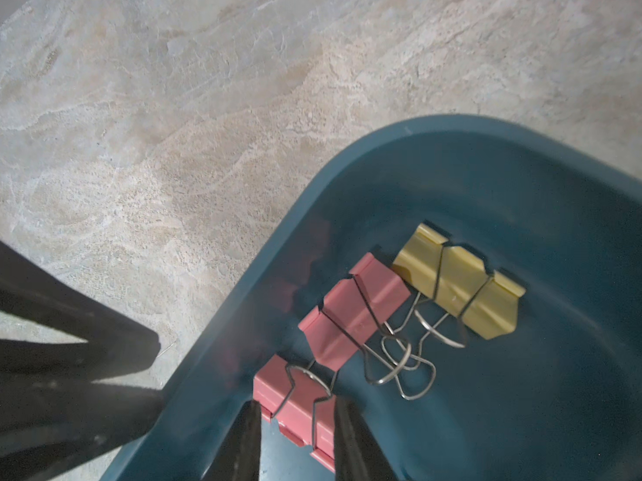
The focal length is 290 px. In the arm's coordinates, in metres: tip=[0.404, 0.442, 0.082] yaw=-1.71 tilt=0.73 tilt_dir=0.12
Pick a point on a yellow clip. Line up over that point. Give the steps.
Yellow clip: pixel (415, 265)
Where the gripper would land: (322, 381)
Gap right in the image ≈ 0.045 m
Gap up in the image ≈ 0.050 m
Image right, in the arm's axes = (cos(yaw), sin(yaw)) = (cos(-1.71), sin(-1.71)) = (-0.139, -0.990)
Image up, in the arm's axes = (-sin(yaw), cos(yaw)) = (0.990, -0.139)
Move = gap right × image right + gap up × image up = 0.045 × (-0.139, -0.990) + 0.050 × (0.990, -0.139) = (0.043, -0.052) m
Target = tip + move = (0.404, 0.442) + (0.043, -0.052) = (0.447, 0.390) m
Distance to move = √(0.043² + (-0.052)²) = 0.067 m
Lined up to begin with (within 0.02 m)? 0.067 ≥ 0.02, so no
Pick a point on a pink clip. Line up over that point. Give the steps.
Pink clip: pixel (273, 386)
Where the gripper would land: (322, 381)
Gap right in the image ≈ -0.022 m
Gap up in the image ≈ -0.001 m
Image right, in the arm's axes = (cos(yaw), sin(yaw)) = (cos(-1.71), sin(-1.71)) = (-0.139, -0.990)
Image up, in the arm's axes = (-sin(yaw), cos(yaw)) = (0.990, -0.139)
Move = gap right × image right + gap up × image up = -0.022 × (-0.139, -0.990) + (-0.001) × (0.990, -0.139) = (0.002, 0.022) m
Target = tip + move = (0.404, 0.442) + (0.002, 0.022) = (0.406, 0.464) m
Distance to move = √(0.002² + 0.022²) = 0.022 m
Lined up to begin with (within 0.02 m)? 0.022 ≥ 0.02, so no
